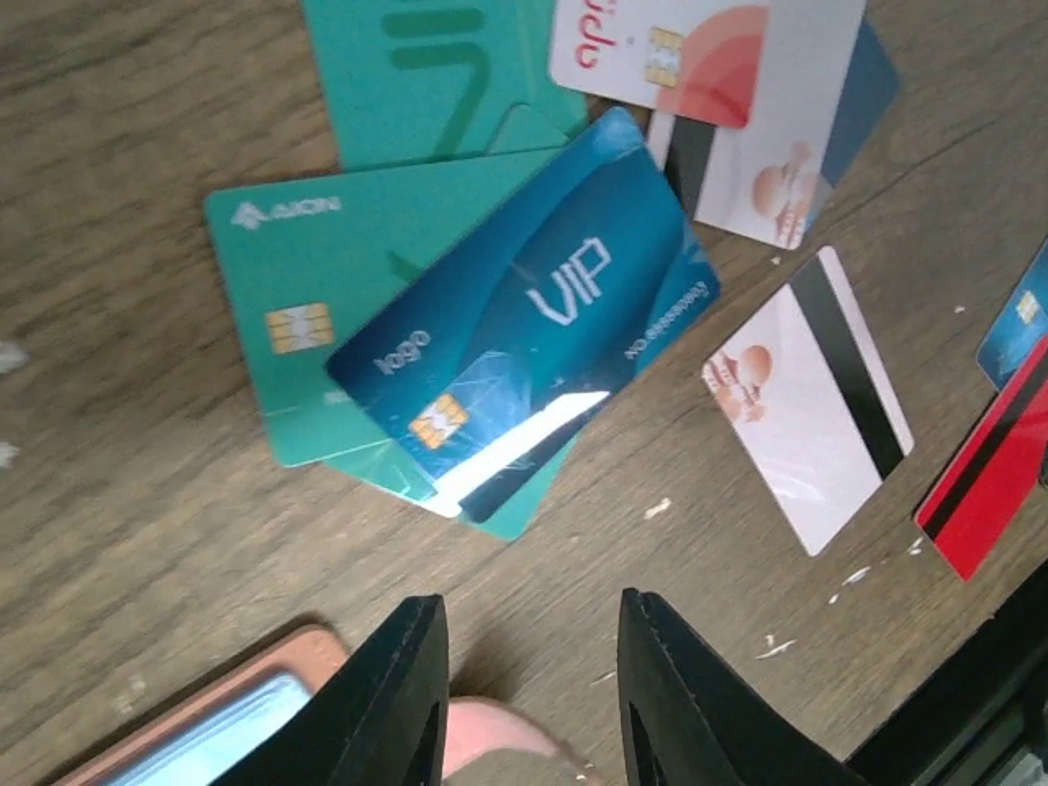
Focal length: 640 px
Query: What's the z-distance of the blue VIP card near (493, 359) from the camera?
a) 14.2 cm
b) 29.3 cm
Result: a
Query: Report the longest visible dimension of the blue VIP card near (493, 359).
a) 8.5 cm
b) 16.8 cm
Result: a
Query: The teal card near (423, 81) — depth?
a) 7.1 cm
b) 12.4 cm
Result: b
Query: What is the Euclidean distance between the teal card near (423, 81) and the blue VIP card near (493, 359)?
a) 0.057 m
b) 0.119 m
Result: a
